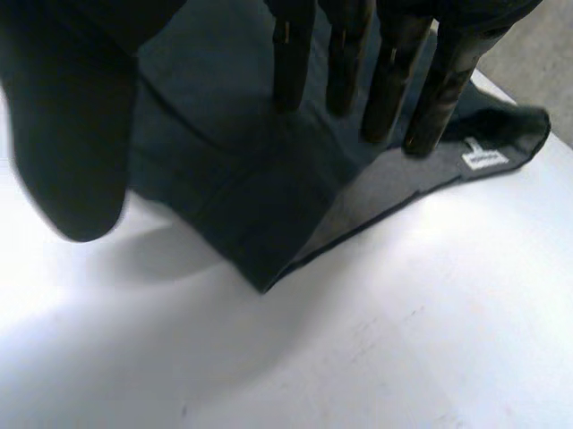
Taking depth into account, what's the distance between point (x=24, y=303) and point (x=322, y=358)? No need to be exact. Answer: 4 inches
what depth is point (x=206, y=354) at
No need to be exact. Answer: 5 inches
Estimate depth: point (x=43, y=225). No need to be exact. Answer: 5 inches
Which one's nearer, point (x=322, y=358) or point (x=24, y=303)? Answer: point (x=24, y=303)
